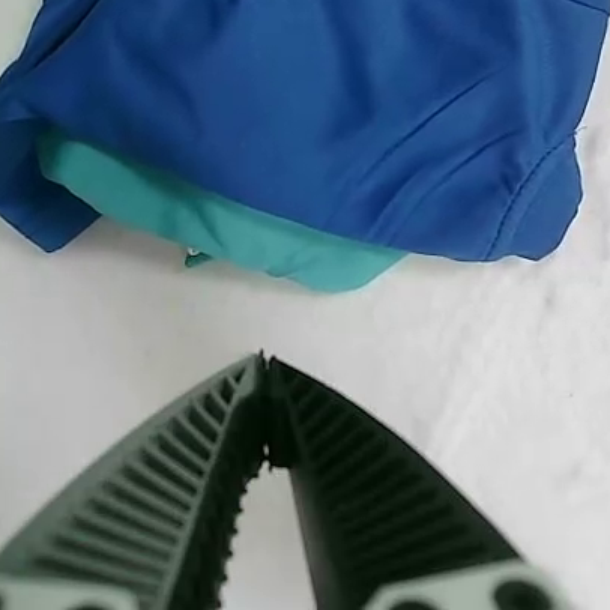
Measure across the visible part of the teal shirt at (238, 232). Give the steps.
True size ≈ 13.9 cm
Edges: (41, 164), (372, 279)
Size in the image = √((372 − 41)² + (279 − 164)²) = 350 px
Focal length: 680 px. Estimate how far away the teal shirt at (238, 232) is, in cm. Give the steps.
Distance = focal length × true size / size in the image = 680 × 13.9 / 350 = 27.0 cm
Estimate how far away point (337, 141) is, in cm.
25.8
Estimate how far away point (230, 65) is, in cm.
24.8
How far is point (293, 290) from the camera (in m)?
0.301
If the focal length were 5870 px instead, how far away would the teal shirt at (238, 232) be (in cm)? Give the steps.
Distance = focal length × true size / size in the image = 5870 × 13.9 / 350 = 233.1 cm
